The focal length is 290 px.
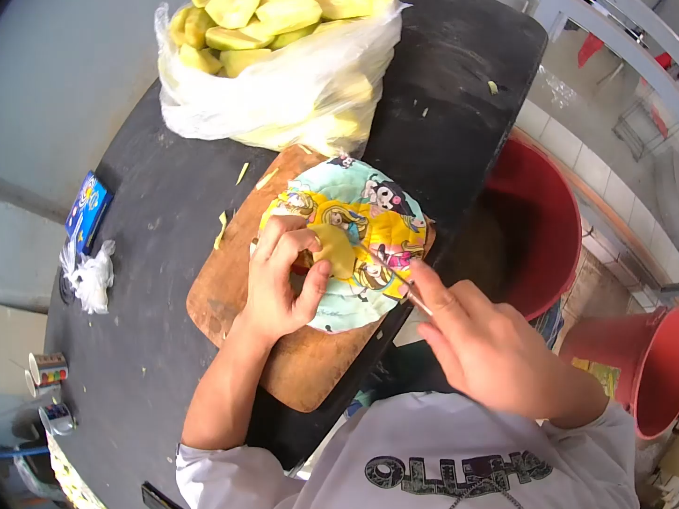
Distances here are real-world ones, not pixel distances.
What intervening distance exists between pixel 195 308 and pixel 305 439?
0.24 m

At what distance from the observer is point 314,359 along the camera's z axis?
1.063 feet

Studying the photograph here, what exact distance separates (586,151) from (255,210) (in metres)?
1.39

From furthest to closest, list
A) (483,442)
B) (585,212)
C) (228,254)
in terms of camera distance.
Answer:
(585,212) > (228,254) > (483,442)

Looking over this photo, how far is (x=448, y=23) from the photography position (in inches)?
15.61

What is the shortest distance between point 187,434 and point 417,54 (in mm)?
667

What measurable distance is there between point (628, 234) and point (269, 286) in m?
1.31

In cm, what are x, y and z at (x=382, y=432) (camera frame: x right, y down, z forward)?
(4.8, 23.1, 31.7)

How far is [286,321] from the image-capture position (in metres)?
0.28

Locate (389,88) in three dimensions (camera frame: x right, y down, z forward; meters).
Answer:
(0.073, -0.264, 0.398)

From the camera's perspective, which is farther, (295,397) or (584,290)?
(584,290)

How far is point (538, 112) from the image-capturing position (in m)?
0.98

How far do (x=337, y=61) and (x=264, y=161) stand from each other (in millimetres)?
203

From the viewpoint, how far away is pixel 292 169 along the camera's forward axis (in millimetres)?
367

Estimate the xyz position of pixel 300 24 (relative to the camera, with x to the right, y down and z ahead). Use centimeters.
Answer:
(-6.2, -29.3, 27.8)

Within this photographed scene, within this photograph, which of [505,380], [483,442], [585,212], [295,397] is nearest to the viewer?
[505,380]

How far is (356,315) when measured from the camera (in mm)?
322

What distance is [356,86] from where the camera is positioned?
30.1cm

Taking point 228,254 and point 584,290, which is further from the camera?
point 584,290

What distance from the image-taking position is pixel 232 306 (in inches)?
13.94

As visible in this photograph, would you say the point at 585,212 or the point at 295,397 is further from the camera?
the point at 585,212

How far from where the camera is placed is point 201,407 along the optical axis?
11.04 inches

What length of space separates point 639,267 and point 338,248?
137.2cm
